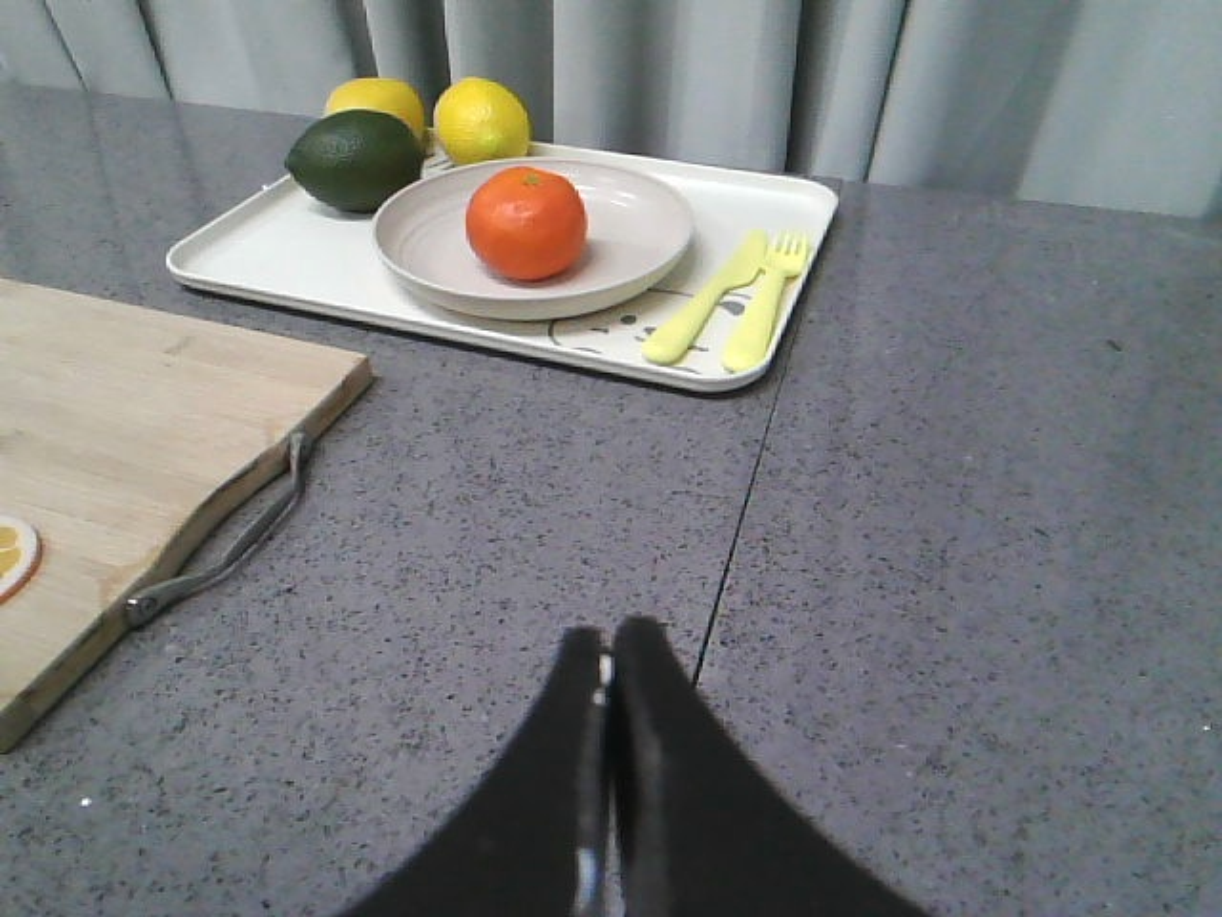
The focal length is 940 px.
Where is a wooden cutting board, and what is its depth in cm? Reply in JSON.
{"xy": [146, 419], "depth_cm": 44.4}
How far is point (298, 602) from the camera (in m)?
0.37
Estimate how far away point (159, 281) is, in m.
0.58
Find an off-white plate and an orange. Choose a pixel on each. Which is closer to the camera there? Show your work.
Off-white plate: at (642, 224), depth ≈ 62.1 cm
Orange: at (527, 211), depth ≈ 53.5 cm
Depths: 53.5 < 62.1
Answer: orange
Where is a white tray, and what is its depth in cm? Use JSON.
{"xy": [281, 249], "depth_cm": 61.3}
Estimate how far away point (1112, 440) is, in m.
0.45
